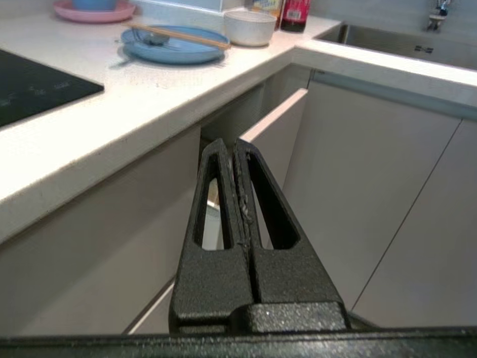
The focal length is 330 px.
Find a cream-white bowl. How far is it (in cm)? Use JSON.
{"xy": [250, 26], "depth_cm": 65.3}
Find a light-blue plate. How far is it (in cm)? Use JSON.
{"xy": [183, 54], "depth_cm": 52.9}
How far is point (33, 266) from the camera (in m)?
0.340
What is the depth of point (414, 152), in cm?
71.6
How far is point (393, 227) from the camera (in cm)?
82.9
